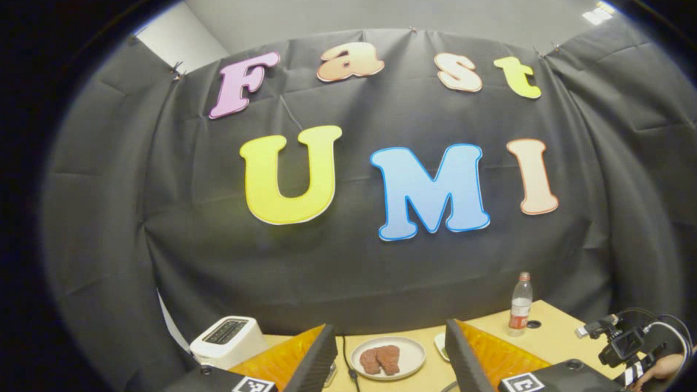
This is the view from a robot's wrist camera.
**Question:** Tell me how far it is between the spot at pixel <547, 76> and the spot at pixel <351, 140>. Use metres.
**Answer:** 1.13 m.

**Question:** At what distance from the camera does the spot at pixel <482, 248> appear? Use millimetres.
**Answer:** 618 mm.

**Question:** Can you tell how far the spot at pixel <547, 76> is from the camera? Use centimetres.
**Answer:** 74 cm.

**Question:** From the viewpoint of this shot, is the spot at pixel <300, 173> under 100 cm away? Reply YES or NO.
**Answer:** YES.

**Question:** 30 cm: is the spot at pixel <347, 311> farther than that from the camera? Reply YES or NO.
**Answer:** YES.

